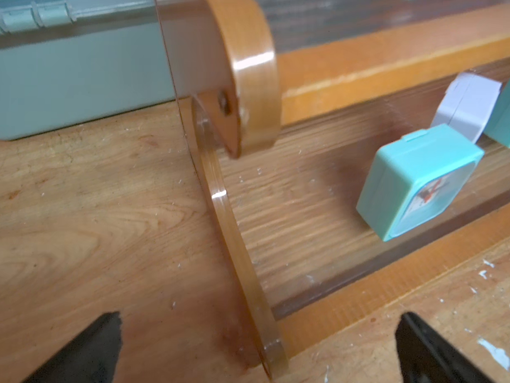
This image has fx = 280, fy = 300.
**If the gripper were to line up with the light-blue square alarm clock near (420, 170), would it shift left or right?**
Right

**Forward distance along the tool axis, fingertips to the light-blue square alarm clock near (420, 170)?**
3.1 inches

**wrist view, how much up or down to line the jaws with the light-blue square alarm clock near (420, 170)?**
0.6 inches up

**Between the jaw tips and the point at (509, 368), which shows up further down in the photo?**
The point at (509, 368)

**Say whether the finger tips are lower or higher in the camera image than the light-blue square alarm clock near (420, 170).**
Lower

